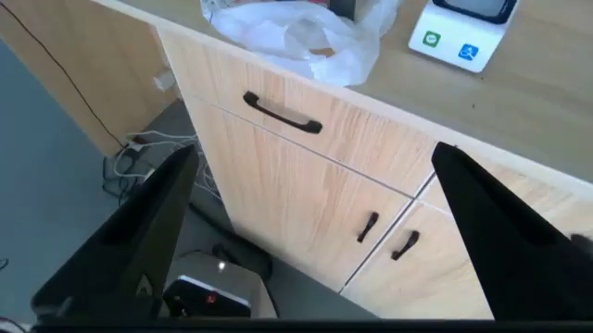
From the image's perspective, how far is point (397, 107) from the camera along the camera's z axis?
0.310 m

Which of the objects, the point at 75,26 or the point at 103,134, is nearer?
the point at 75,26

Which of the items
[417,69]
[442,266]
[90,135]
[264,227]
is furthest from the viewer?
[90,135]

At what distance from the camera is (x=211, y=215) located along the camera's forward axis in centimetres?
125.9

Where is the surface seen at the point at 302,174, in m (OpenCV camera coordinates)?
(0.011, 0.011, 0.499)

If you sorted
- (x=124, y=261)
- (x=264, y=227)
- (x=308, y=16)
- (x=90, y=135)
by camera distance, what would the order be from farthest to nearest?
(x=90, y=135)
(x=264, y=227)
(x=308, y=16)
(x=124, y=261)

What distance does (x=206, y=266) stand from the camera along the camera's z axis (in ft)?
3.113

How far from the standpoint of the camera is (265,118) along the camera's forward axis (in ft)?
1.408

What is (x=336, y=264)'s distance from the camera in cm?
78.6

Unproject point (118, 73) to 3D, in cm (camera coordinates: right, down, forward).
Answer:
(-72.6, -38.6, 123.4)

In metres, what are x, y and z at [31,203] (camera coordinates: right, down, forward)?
(-1.177, 0.162, 1.341)

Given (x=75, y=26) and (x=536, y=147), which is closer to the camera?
(x=536, y=147)

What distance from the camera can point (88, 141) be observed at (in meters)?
1.445

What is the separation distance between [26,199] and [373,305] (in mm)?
1534

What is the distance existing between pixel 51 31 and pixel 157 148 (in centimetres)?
59.0

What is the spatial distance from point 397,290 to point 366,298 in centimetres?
22.2

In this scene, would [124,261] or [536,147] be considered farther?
[536,147]

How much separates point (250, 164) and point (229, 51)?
10.06 inches

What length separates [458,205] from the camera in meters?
0.107

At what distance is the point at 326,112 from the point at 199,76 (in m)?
0.196

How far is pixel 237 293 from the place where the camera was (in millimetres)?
880

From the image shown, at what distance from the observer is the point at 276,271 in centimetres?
113.3

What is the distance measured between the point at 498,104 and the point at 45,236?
1633 millimetres
